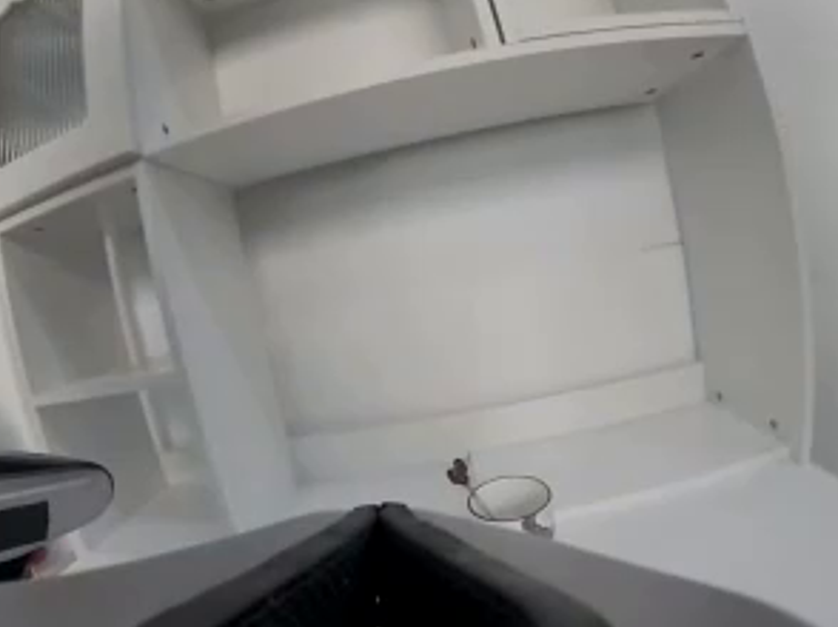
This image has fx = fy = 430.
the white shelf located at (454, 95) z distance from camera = 46.0 centimetres
